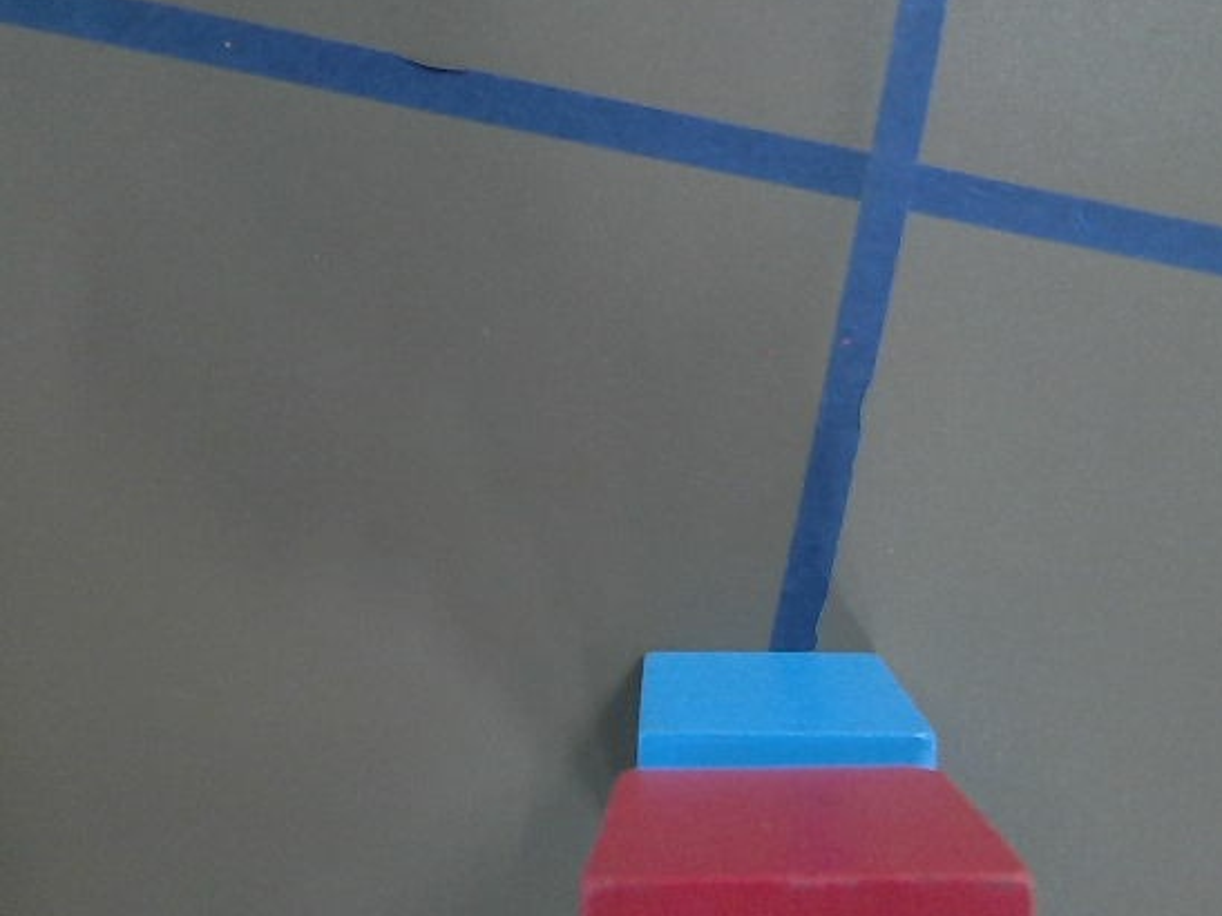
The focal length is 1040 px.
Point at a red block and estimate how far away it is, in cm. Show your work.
Location: (771, 867)
Endpoints: (588, 869), (1024, 869)
Span in the image = 1024 - 588 = 436 px
Actual span ≈ 5.2 cm
Depth = focal length × actual span / span in the image = 1040 × 5.2 / 436 = 12.4 cm
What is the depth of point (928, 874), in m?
0.122
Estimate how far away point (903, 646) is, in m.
0.218
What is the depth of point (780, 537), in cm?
21.6
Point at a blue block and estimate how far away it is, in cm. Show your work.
Location: (718, 711)
Endpoints: (642, 710), (919, 710)
Span in the image = 919 - 642 = 277 px
Actual span ≈ 4.7 cm
Depth = focal length × actual span / span in the image = 1040 × 4.7 / 277 = 17.6 cm
